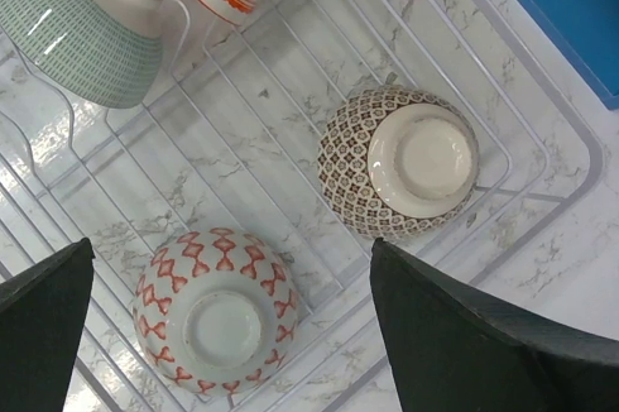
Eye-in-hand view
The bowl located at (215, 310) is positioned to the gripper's left.
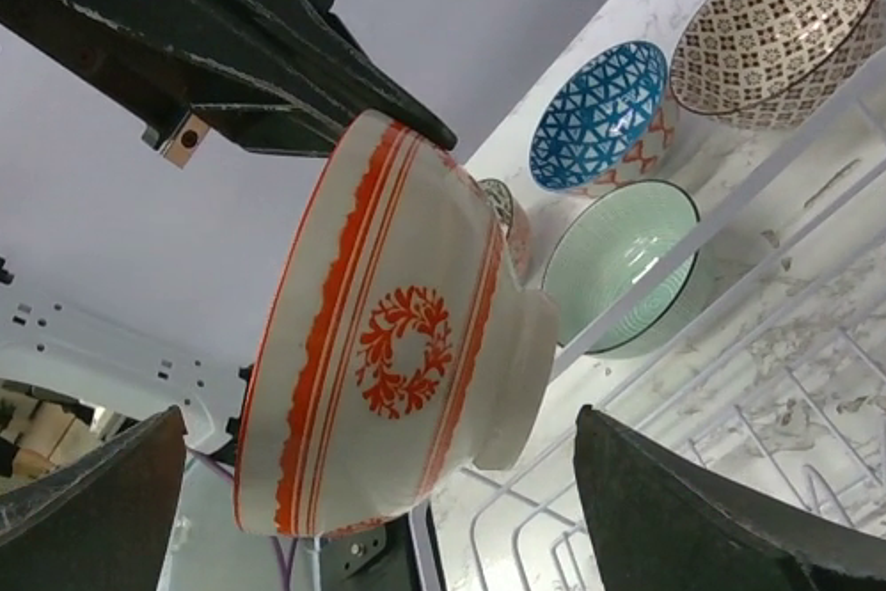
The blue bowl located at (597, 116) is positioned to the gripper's right.
